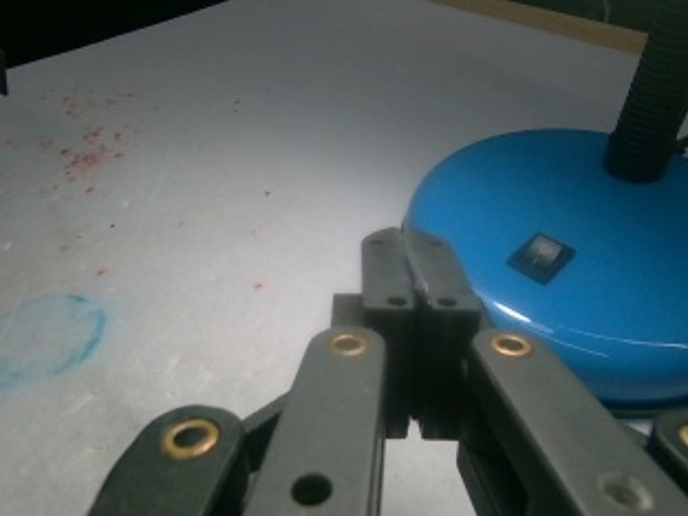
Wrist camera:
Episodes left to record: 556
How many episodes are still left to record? 556 episodes
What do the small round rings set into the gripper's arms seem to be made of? They seem to be made of a brass-coloured metal.
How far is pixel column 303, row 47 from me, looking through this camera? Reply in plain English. Looks like 0.383 m.
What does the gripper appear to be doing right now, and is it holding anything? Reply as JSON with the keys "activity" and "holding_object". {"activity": "hovering over the table with its jaws closed", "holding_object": false}
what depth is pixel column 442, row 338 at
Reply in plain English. I'd estimate 0.077 m.
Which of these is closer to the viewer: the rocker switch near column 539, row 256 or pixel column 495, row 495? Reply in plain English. Pixel column 495, row 495, by the look of it.
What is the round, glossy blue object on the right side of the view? It looks like the base of a lamp with a flexible neck.
